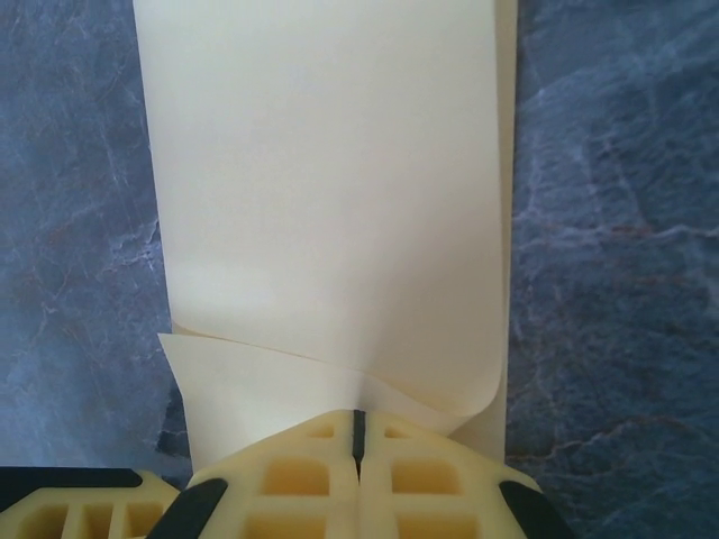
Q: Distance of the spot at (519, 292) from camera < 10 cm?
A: yes
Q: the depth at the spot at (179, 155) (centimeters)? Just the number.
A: 11.1
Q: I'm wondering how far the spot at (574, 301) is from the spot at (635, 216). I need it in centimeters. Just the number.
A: 1.5
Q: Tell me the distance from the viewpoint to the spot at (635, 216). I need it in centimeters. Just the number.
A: 6.0
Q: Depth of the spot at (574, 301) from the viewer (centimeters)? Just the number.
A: 6.7
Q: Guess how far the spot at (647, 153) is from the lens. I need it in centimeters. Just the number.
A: 5.8
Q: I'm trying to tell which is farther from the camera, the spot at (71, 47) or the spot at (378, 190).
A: spot at (71, 47)
